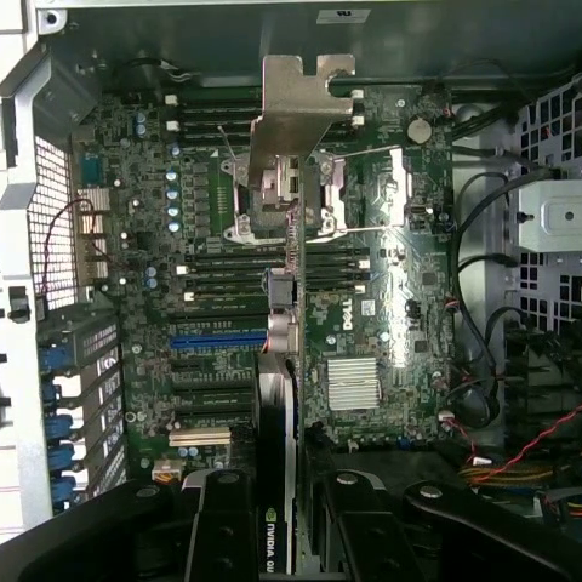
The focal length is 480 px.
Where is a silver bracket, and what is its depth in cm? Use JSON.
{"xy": [566, 215], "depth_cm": 32.3}
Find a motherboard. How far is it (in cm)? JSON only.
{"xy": [189, 285], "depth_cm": 38.8}
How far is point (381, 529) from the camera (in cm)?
8.3
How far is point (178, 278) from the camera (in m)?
0.396
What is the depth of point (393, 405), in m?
0.413
